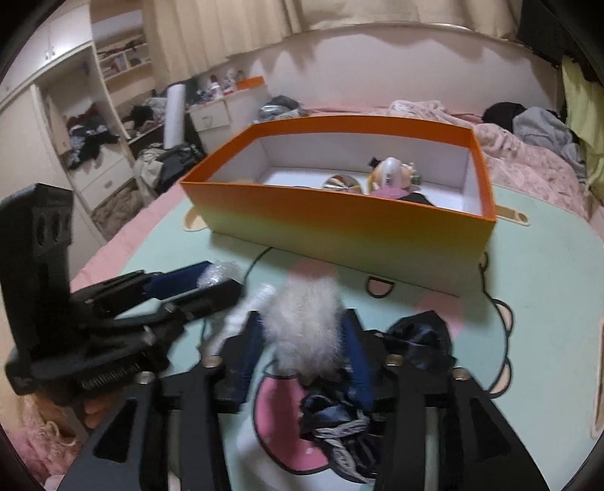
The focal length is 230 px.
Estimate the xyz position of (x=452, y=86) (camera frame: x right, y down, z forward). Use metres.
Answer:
(0.788, -0.888, 0.769)

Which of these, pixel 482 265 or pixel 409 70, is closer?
pixel 482 265

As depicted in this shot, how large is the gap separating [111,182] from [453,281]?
6.851 ft

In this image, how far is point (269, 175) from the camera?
0.276 m

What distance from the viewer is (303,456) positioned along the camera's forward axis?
9.0 centimetres

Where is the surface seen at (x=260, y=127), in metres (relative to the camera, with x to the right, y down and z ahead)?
(-0.050, -0.155, 0.245)

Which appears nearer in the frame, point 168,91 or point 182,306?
point 182,306

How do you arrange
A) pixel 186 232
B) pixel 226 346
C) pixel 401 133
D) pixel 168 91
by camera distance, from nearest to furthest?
pixel 226 346 → pixel 401 133 → pixel 186 232 → pixel 168 91

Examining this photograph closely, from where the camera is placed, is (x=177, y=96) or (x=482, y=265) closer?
(x=482, y=265)

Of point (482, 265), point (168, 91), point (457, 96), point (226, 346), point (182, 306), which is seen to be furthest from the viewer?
point (168, 91)

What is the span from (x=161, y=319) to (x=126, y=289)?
0.228 ft

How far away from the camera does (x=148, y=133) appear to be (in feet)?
4.656

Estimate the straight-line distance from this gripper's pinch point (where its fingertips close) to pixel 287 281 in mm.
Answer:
48

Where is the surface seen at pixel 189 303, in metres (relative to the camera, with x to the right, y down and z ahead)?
(-0.063, 0.026, 0.117)

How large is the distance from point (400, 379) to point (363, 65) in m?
1.455

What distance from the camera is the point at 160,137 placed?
1515 mm

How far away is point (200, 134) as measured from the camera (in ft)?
4.525

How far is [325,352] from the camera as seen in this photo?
0.317 ft

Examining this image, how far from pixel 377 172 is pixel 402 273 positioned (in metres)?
0.092

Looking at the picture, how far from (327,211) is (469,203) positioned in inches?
4.67

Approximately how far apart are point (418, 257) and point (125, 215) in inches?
81.77

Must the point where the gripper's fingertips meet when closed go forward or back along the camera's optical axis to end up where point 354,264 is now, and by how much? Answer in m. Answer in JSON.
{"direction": "forward", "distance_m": 0.028}

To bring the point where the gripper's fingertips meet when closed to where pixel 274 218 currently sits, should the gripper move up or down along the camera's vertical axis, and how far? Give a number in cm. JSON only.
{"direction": "up", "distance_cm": 6.3}

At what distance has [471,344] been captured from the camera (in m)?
0.106

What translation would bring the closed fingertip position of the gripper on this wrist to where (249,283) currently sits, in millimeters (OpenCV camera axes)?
(-42, -16, 50)

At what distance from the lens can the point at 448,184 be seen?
0.184 meters

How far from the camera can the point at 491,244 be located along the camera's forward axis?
0.470ft
